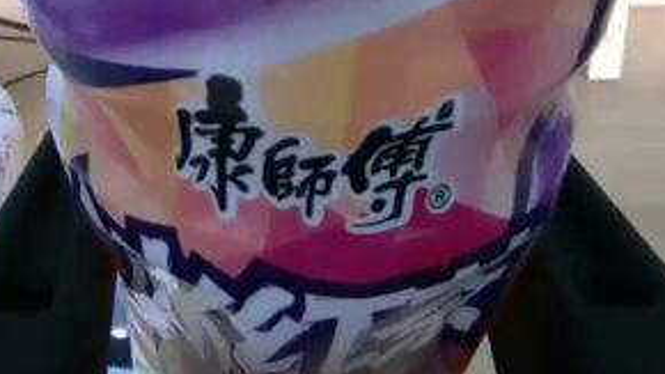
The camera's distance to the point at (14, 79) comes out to 21.2 inches.
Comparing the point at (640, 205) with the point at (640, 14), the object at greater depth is the point at (640, 14).
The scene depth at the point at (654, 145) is 16.9 inches.
